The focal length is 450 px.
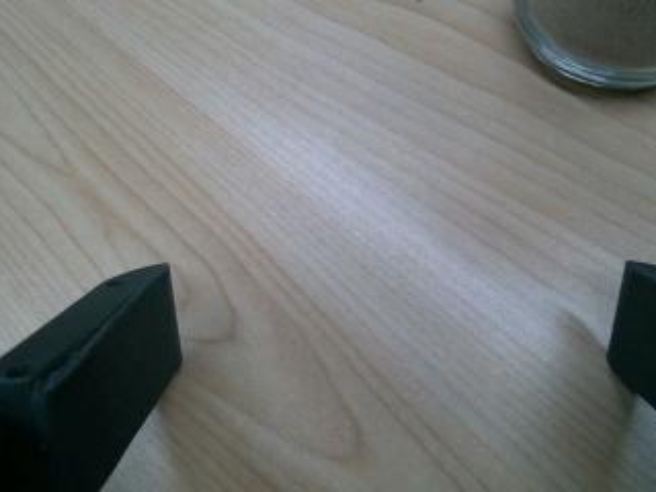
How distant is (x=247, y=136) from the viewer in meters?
0.13

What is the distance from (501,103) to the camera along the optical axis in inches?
5.14

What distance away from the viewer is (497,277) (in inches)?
4.19

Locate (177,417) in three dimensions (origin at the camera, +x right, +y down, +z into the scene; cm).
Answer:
(-3.2, 3.6, 9.6)

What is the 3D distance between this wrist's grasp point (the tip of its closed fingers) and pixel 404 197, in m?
0.02

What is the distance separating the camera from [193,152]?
127 millimetres

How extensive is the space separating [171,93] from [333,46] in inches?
2.10

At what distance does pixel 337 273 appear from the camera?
0.11 m

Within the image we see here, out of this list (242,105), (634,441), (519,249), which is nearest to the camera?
(634,441)

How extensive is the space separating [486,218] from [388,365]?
4.6 cm

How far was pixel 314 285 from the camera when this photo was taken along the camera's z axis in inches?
4.25

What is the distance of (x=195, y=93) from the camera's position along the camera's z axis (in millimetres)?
137

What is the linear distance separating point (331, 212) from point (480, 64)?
0.07 m

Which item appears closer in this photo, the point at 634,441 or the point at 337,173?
the point at 634,441

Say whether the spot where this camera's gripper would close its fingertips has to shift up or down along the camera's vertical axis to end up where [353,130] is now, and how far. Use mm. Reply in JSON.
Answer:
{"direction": "up", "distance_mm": 40}

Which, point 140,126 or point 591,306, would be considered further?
point 140,126

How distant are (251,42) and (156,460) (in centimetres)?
12.4

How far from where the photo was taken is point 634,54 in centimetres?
11.5

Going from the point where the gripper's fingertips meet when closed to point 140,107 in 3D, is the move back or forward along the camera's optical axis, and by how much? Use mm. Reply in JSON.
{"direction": "forward", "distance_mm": 23}

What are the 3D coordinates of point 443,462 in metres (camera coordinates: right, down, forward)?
(0.024, 0.044, 0.090)

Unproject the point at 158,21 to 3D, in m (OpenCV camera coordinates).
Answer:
(-0.057, -0.076, 0.153)

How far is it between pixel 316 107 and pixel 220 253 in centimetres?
5.3

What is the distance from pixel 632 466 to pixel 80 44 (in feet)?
0.63

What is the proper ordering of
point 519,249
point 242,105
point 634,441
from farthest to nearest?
point 242,105
point 519,249
point 634,441

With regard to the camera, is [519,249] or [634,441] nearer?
[634,441]

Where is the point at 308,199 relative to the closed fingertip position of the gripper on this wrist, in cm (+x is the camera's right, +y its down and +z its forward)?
(-1.9, -1.9, 0.7)

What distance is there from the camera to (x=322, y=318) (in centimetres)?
10.4
